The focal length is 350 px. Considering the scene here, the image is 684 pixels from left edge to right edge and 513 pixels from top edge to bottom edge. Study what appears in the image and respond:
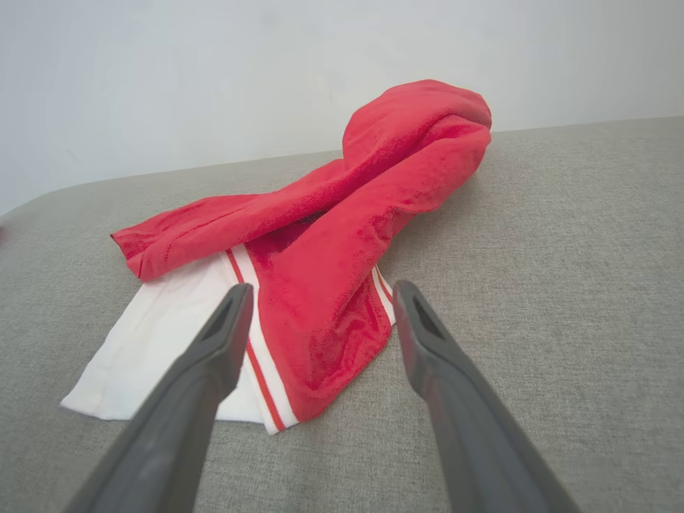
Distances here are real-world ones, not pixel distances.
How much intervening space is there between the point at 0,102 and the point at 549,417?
1.01 meters

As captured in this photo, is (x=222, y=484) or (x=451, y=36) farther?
(x=451, y=36)

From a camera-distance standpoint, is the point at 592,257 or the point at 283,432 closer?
the point at 283,432

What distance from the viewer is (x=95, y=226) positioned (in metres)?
0.36

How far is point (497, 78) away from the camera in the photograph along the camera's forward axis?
0.52 meters

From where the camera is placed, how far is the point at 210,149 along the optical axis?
0.66 meters

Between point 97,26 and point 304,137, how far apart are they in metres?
0.38

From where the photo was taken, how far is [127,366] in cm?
20.0

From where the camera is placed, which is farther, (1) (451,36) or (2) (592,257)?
(1) (451,36)

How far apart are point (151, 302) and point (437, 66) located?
19.91 inches

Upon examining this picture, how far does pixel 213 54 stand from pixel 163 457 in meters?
0.65

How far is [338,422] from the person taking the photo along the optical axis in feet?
0.50

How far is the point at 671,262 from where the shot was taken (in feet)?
0.61

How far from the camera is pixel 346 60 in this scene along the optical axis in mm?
544

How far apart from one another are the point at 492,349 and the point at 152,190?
1.381 ft

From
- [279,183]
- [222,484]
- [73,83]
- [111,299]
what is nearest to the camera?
[222,484]

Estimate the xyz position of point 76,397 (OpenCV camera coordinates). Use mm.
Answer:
(-155, 82, 190)

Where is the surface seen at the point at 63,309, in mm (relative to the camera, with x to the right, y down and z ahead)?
(-212, 40, 255)

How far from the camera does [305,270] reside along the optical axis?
0.19 m

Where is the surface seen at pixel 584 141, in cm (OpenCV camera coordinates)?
(23.1, -10.9, 33.5)

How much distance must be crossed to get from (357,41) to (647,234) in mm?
468

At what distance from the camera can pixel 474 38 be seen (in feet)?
1.65

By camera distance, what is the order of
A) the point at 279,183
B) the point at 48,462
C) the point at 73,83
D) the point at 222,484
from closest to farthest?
the point at 222,484 < the point at 48,462 < the point at 279,183 < the point at 73,83
